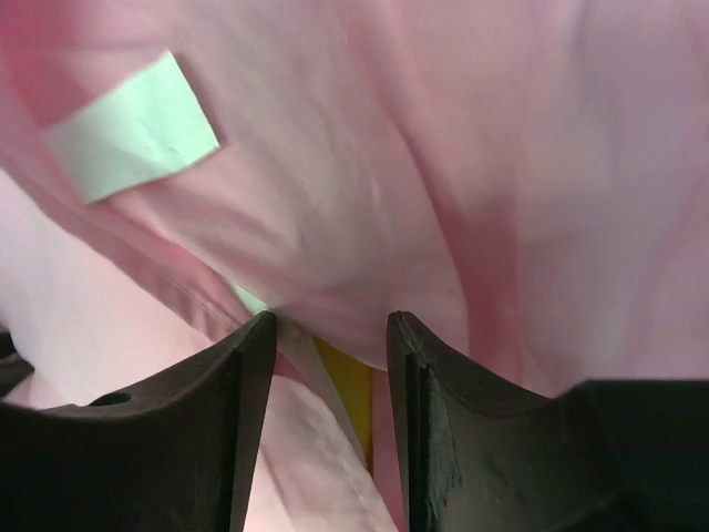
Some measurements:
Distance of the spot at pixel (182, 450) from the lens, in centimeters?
That's 6.8 cm.

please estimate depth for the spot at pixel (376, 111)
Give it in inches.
5.5 in, roughly.

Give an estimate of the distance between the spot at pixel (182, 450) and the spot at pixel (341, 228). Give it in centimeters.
Looks like 9.0 cm.

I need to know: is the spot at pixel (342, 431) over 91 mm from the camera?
Yes.

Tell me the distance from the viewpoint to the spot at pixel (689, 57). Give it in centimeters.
12.2 cm or so.

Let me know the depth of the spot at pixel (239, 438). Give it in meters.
0.103 m or so.

